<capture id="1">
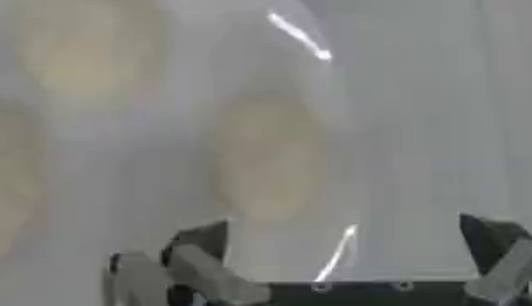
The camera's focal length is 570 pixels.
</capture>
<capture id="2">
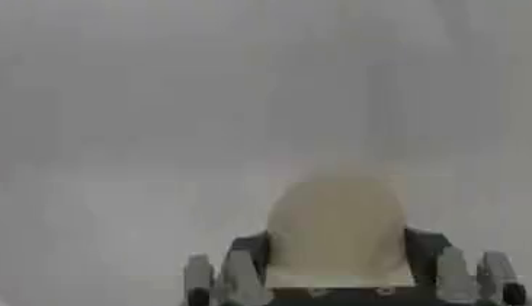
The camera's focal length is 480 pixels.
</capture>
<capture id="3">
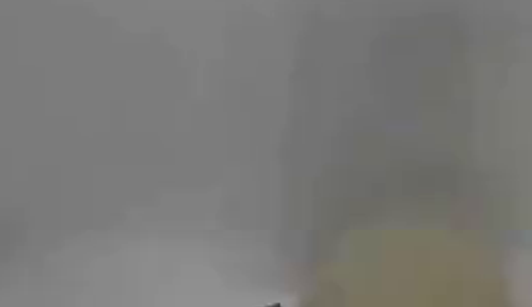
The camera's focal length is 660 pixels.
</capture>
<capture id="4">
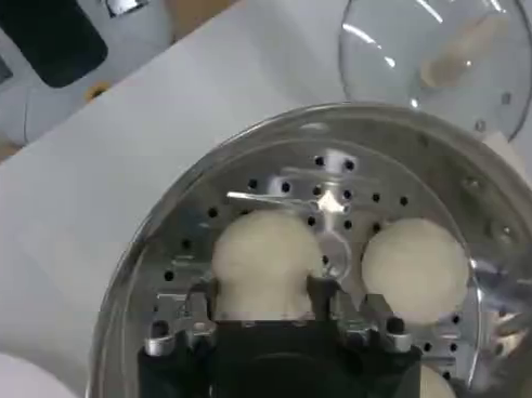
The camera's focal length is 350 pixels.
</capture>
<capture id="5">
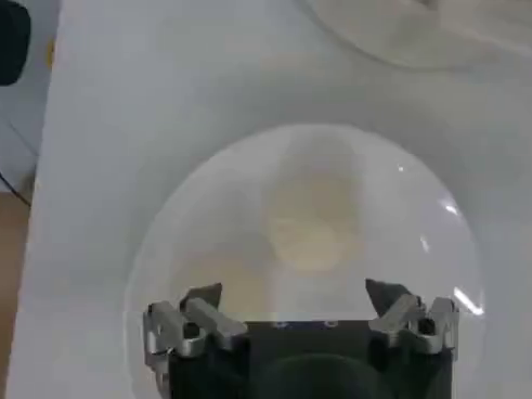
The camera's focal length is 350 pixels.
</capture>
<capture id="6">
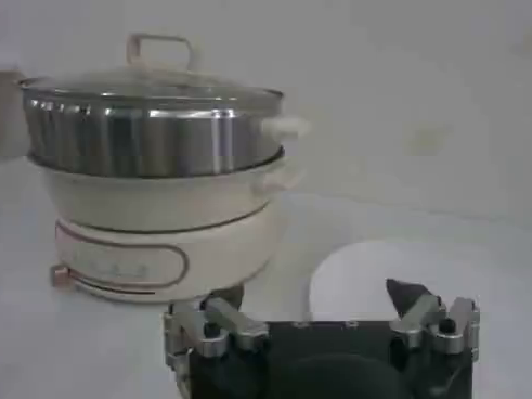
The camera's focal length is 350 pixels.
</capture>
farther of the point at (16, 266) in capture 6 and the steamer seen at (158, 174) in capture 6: the point at (16, 266) in capture 6
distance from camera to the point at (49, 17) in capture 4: 0.75 metres
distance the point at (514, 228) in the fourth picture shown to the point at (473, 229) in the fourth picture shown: 0.04 metres
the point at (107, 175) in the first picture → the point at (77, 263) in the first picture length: 0.05 metres
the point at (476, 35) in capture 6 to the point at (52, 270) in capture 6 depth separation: 0.13 metres
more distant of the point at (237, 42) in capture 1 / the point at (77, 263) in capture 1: the point at (237, 42) in capture 1
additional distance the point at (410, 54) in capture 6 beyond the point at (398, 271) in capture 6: 0.15 metres
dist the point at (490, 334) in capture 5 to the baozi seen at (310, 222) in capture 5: 0.22 metres
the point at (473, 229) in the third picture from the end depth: 0.28 metres
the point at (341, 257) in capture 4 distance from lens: 0.27 metres
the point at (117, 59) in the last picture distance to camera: 0.84 metres
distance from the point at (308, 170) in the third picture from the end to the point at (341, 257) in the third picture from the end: 0.07 metres
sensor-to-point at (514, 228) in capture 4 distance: 0.24 metres
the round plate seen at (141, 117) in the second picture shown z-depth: 0.29 metres
